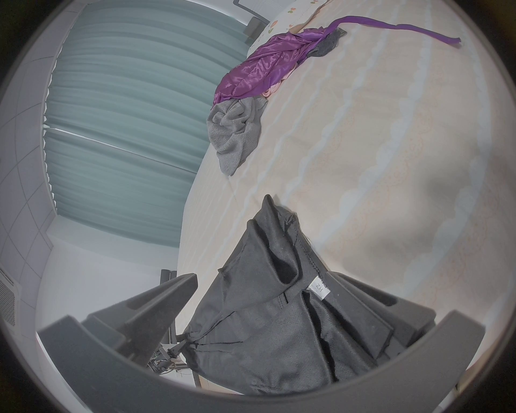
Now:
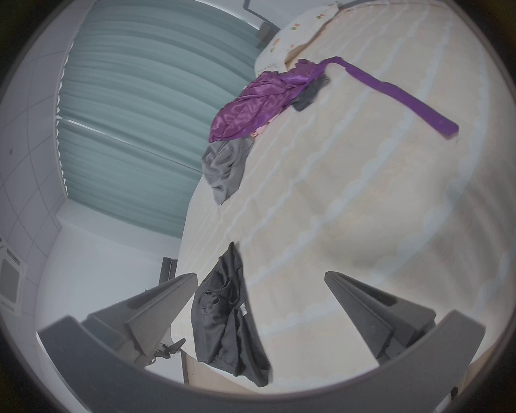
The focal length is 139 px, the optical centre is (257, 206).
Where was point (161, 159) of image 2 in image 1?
[153, 163]
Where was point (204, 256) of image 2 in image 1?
[214, 244]
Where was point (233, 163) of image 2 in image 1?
[247, 119]
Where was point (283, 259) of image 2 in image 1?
[382, 162]
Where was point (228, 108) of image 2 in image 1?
[236, 71]
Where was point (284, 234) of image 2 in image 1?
[366, 135]
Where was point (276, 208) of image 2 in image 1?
[336, 121]
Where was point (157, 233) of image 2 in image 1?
[154, 245]
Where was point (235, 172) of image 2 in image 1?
[251, 127]
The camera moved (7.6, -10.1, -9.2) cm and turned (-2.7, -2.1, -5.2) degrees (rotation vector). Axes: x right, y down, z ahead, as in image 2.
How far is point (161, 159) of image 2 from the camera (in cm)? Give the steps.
Same point in image 1: (153, 163)
Lens distortion: too large to triangulate
Depth: about 146.1 cm
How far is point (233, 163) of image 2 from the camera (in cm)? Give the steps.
Same point in image 1: (247, 119)
Lens distortion: too large to triangulate
Depth: about 38.6 cm
